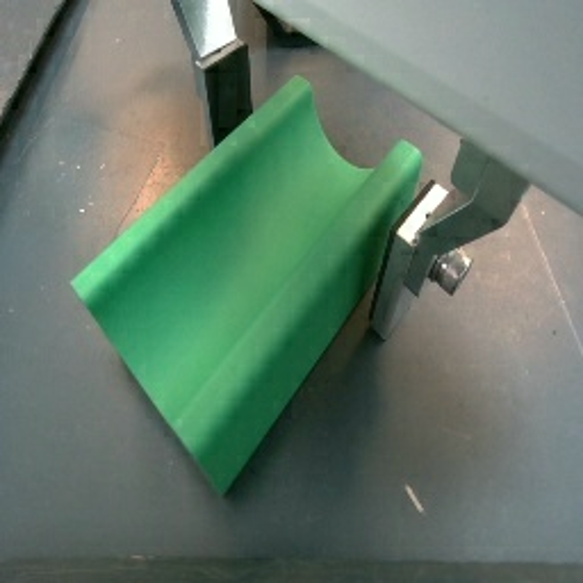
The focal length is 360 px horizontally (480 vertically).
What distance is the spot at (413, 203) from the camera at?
About 11.3 centimetres
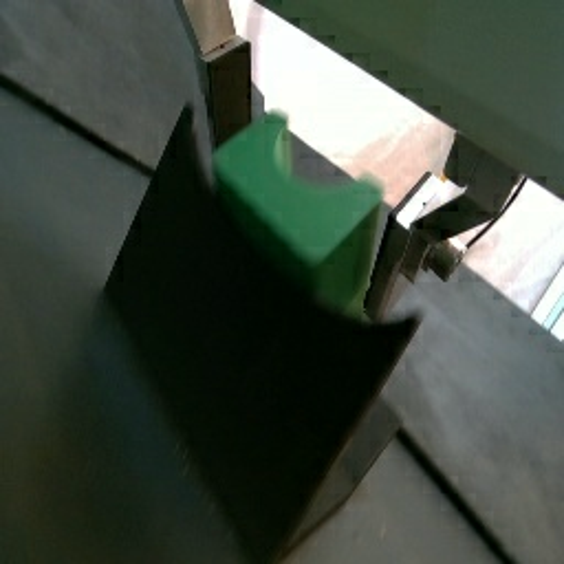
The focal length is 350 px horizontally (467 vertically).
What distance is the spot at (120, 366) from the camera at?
About 13.1 centimetres
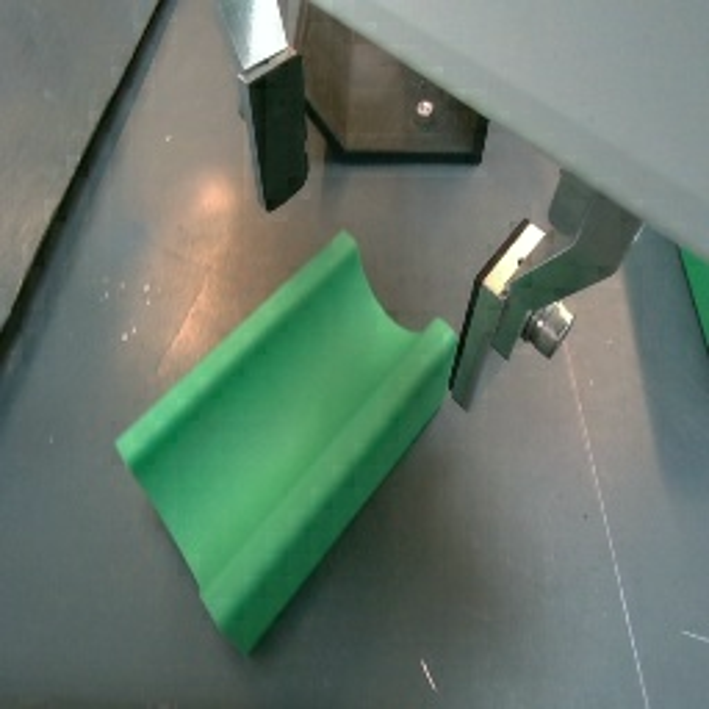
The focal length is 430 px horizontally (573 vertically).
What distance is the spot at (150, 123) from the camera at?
About 27.1 centimetres
